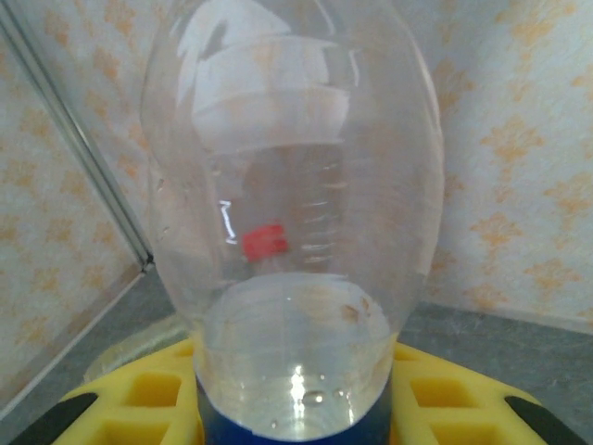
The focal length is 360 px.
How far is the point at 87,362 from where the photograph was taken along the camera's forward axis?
0.615 meters

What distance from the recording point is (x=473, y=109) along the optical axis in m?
0.387

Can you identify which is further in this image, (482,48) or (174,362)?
(482,48)

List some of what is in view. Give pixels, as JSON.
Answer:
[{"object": "red cap", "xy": [264, 239]}]

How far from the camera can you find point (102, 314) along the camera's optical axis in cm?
70.4

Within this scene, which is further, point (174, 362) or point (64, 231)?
point (64, 231)

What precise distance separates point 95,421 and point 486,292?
564 mm

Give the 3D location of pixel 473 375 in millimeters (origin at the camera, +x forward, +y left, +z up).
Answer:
(71, -34, -31)

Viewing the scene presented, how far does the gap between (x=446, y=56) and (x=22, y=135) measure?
668 mm

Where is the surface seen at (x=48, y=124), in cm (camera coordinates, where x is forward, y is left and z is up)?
(64.4, 45.2, 17.0)

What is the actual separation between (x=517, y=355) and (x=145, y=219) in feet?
2.382

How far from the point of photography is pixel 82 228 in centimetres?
72.6

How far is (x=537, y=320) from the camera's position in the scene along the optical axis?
51.6 centimetres

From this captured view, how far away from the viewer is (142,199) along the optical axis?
75.0 cm

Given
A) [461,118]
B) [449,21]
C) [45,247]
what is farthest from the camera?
[45,247]

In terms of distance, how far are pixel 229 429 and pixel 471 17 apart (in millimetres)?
401

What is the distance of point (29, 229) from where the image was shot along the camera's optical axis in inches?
25.09

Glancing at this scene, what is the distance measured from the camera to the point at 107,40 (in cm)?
53.6
